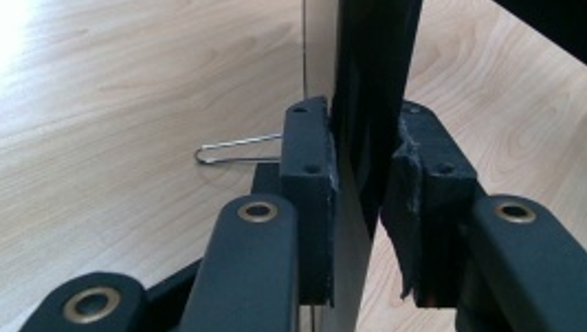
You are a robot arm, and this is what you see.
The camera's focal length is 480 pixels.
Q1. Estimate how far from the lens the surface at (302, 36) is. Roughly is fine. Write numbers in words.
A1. four hundred twenty-six millimetres

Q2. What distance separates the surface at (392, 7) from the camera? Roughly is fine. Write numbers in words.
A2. seventy-four millimetres

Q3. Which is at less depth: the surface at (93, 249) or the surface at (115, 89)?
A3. the surface at (93, 249)

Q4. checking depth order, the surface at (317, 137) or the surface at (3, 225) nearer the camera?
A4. the surface at (317, 137)

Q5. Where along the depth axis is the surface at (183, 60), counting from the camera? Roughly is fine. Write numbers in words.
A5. three hundred sixty millimetres

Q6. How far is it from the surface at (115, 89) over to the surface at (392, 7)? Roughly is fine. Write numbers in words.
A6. two hundred eighty-three millimetres

